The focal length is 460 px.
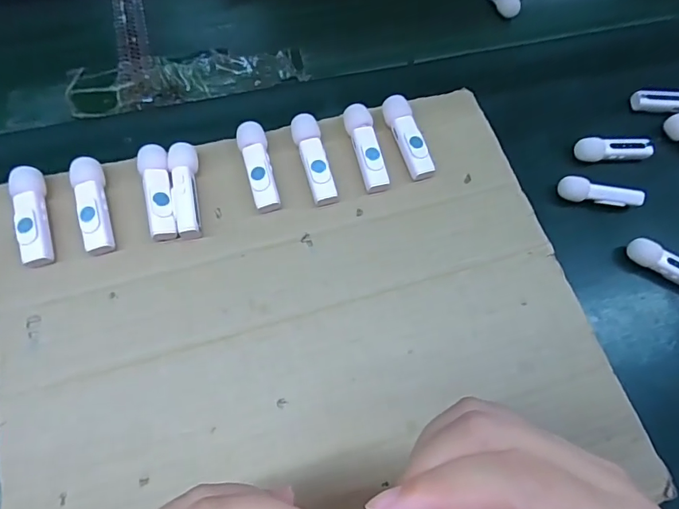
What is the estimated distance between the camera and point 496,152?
0.341 meters

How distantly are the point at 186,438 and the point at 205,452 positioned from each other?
0.013 meters

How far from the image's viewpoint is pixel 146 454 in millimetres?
247

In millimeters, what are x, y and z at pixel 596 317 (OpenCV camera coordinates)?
(193, 47, 352)

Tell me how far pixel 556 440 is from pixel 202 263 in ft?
0.705

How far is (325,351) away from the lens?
0.278m

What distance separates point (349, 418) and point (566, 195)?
257mm

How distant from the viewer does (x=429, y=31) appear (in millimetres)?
452

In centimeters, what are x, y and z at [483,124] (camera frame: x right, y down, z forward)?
(10.8, -9.8, 34.9)

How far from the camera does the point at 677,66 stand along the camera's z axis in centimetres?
45.0

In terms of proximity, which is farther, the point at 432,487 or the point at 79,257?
the point at 79,257

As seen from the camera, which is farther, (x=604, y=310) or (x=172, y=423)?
(x=604, y=310)

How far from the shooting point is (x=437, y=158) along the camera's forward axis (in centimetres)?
33.5

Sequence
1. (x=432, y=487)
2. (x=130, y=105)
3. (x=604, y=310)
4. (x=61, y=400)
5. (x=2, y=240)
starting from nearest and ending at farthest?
(x=432, y=487), (x=61, y=400), (x=2, y=240), (x=604, y=310), (x=130, y=105)

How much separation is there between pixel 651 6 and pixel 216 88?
0.465 meters

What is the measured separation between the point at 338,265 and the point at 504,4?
346 mm

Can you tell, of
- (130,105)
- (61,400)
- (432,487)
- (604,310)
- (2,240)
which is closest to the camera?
(432,487)

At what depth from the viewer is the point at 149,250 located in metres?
0.289

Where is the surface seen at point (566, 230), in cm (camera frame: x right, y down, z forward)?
(18.3, -2.0, 37.8)

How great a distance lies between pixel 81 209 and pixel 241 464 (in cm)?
17.9

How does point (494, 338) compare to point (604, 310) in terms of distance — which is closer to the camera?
point (494, 338)

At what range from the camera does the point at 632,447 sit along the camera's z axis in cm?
27.2

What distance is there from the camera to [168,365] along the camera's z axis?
264 millimetres
